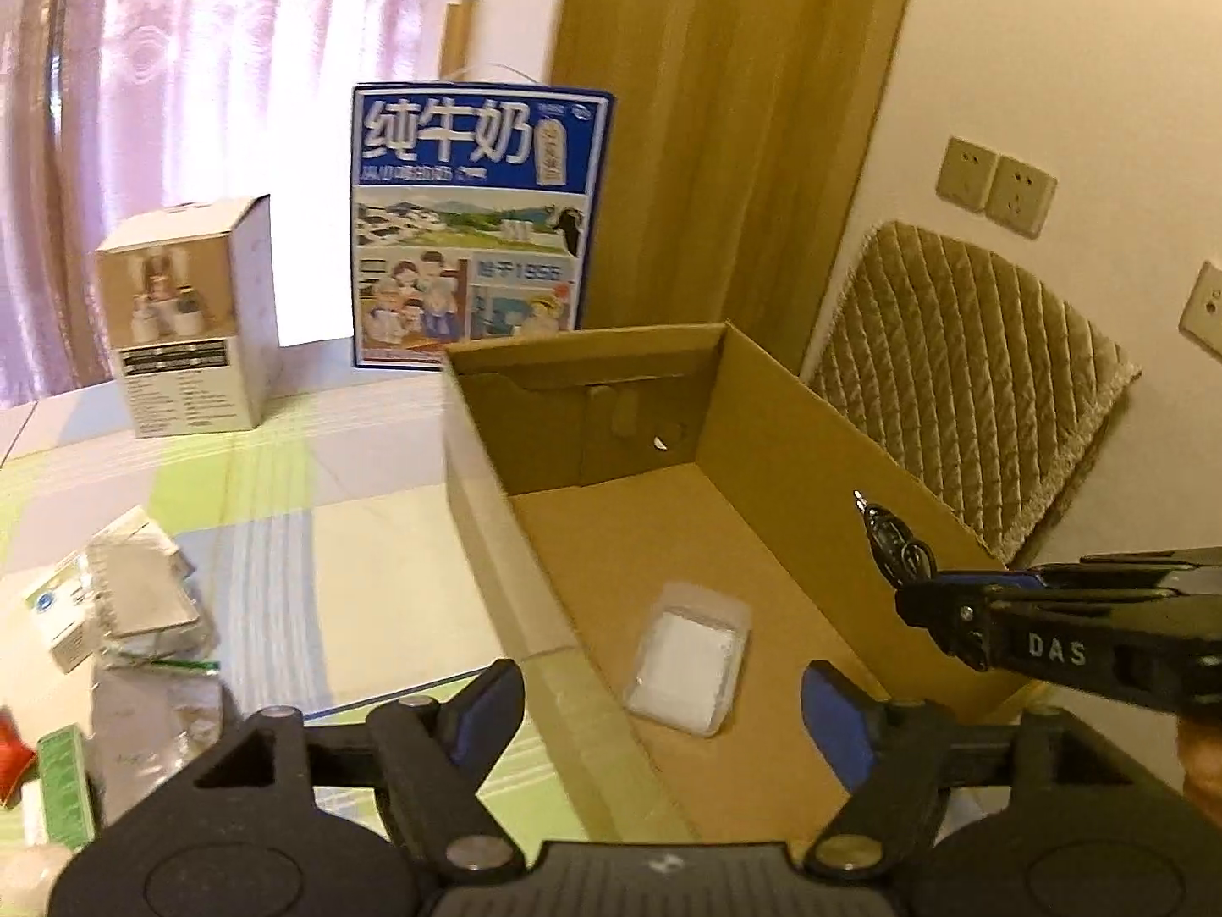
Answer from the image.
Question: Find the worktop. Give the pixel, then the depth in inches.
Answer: 339,522, 15.0 inches

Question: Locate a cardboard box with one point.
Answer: 788,455

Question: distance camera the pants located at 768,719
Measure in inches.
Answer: I can't tell, because I don't see any pants.

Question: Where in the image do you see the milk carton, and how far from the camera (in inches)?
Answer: 479,234, 18.5 inches

